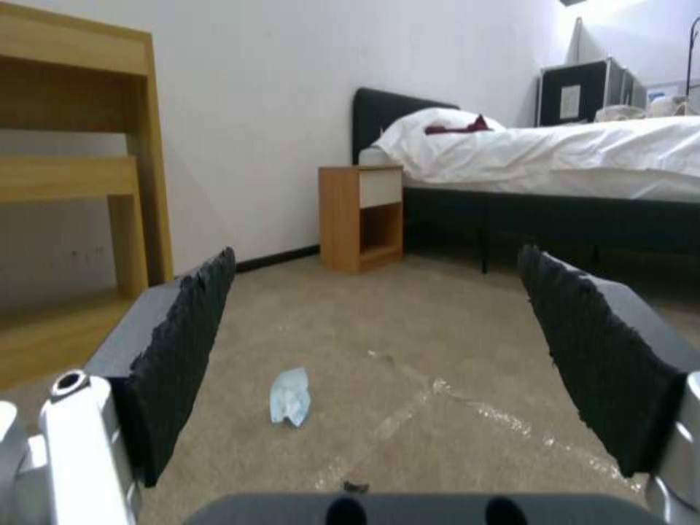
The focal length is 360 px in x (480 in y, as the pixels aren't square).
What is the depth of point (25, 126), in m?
1.28
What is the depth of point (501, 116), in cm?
392.2
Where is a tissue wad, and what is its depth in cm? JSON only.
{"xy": [291, 397], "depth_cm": 88.1}
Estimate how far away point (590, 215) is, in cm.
154.8
